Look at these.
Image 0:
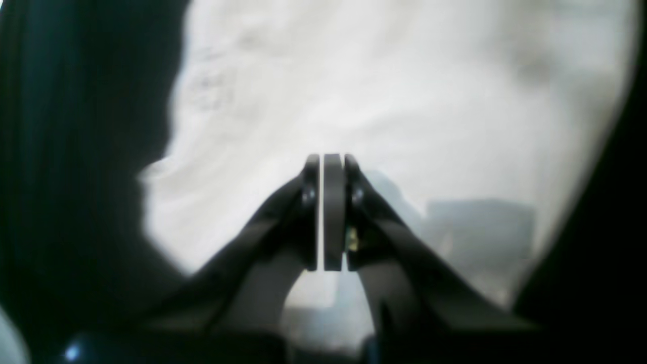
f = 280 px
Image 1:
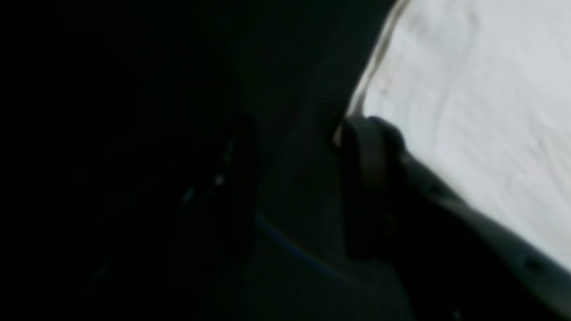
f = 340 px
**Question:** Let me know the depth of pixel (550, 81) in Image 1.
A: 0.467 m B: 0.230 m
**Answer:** B

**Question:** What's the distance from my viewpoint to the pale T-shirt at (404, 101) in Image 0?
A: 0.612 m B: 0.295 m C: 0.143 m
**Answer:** C

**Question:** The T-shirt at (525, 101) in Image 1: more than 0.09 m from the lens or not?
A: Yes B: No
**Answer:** A

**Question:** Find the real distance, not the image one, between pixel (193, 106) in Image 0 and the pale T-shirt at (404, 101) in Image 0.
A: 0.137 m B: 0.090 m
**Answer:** A

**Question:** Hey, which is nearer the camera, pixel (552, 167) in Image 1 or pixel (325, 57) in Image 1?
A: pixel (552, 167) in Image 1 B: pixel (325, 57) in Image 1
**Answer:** B

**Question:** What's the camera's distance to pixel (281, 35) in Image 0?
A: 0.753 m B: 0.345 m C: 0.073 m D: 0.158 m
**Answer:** D

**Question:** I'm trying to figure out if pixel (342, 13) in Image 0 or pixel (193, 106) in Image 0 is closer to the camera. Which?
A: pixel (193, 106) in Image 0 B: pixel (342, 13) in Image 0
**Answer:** B

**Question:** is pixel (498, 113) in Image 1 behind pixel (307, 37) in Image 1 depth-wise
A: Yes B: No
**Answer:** A

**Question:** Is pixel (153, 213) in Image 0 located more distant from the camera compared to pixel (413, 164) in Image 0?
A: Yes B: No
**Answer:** A

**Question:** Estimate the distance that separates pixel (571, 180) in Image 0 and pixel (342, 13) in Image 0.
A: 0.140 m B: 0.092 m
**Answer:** A

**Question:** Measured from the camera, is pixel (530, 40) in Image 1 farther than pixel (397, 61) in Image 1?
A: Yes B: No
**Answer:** A

